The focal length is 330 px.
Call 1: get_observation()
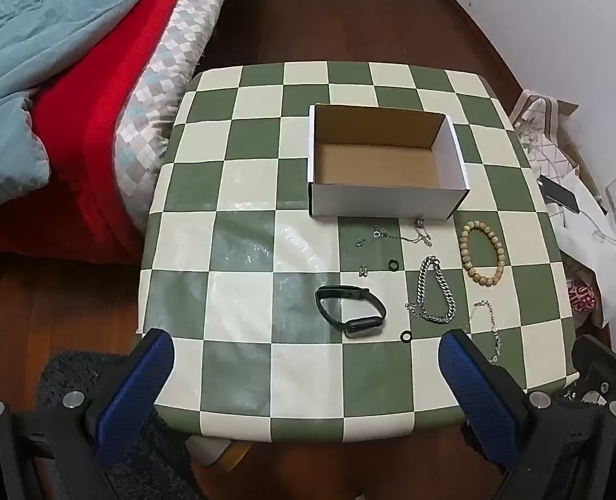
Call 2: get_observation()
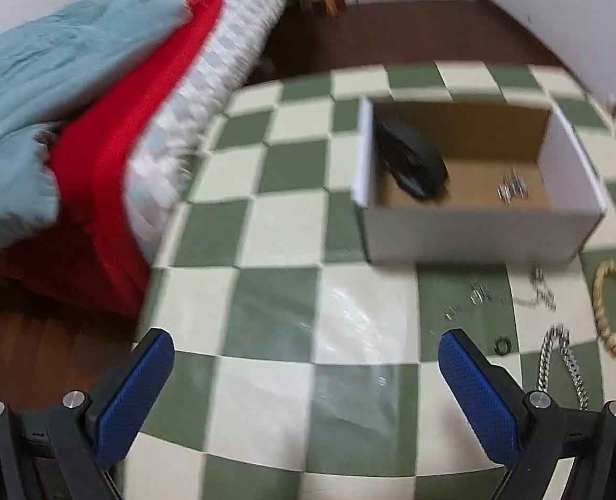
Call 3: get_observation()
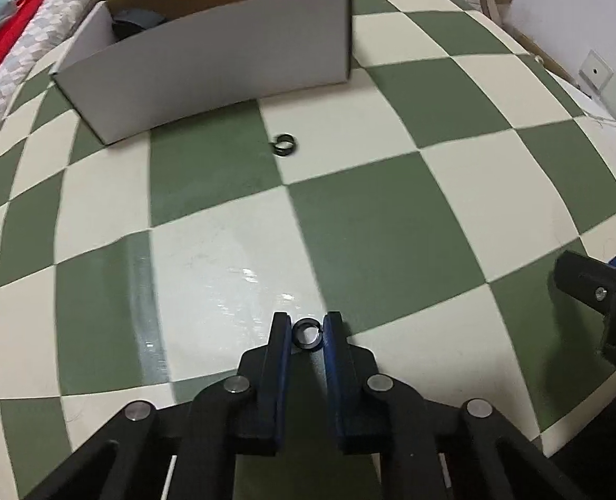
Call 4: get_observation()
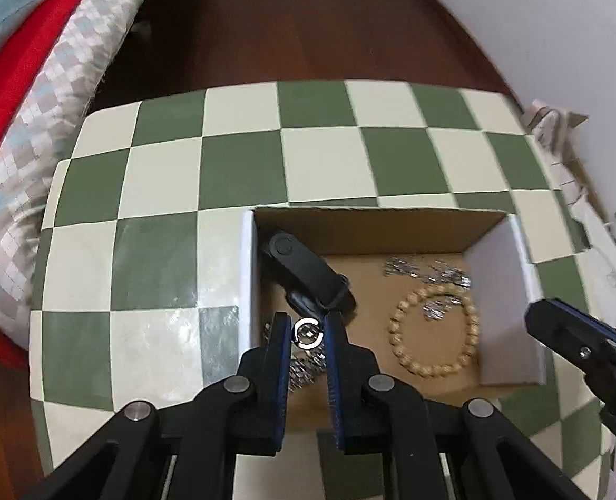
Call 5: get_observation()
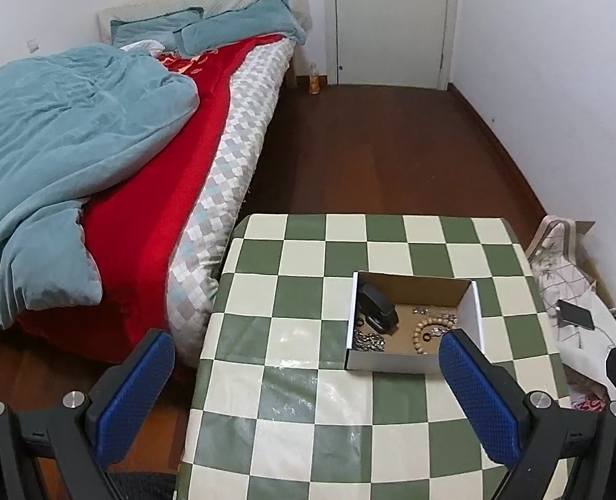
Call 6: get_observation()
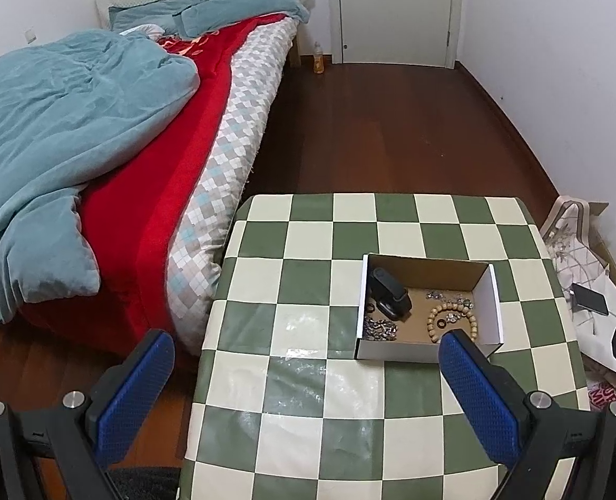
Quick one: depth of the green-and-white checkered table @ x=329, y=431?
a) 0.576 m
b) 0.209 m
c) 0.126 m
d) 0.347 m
d) 0.347 m
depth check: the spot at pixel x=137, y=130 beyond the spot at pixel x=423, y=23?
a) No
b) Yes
a) No
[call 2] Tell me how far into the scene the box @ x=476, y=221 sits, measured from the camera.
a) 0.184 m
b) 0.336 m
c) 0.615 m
a) 0.184 m
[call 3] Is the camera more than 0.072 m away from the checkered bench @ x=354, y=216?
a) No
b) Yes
b) Yes
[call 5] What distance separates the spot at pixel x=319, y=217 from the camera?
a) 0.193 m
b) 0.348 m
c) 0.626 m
c) 0.626 m
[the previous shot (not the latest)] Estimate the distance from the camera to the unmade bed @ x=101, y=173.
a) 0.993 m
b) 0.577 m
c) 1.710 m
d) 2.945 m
b) 0.577 m
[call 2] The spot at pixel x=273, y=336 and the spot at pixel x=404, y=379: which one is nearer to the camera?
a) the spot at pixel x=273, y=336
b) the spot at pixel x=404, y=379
b) the spot at pixel x=404, y=379
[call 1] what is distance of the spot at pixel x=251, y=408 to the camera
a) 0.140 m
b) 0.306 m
b) 0.306 m
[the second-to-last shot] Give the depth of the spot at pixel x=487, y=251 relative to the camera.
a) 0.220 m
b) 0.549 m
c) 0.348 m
b) 0.549 m
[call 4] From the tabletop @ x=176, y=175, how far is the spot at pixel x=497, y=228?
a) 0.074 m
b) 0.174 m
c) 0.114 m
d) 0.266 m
d) 0.266 m
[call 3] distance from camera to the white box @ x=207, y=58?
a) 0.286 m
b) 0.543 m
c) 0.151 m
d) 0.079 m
c) 0.151 m
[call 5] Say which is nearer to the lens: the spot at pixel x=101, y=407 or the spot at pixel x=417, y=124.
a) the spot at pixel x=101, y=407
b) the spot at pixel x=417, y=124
a) the spot at pixel x=101, y=407
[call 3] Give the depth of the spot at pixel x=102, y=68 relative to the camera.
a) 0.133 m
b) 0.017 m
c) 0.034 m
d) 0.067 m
a) 0.133 m
